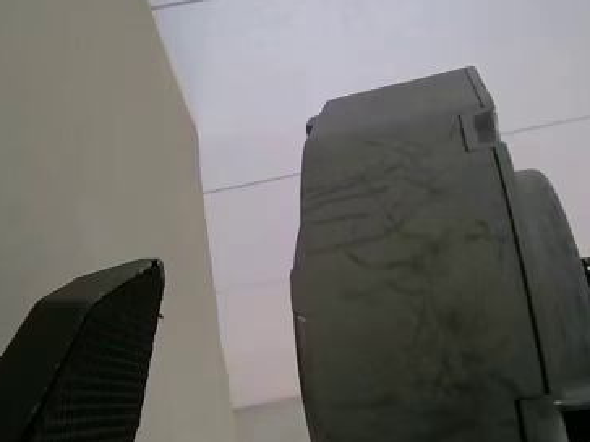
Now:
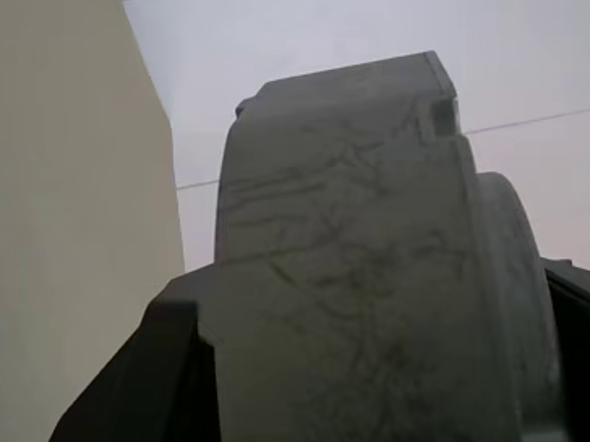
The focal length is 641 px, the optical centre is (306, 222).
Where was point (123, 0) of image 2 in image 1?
[153, 10]
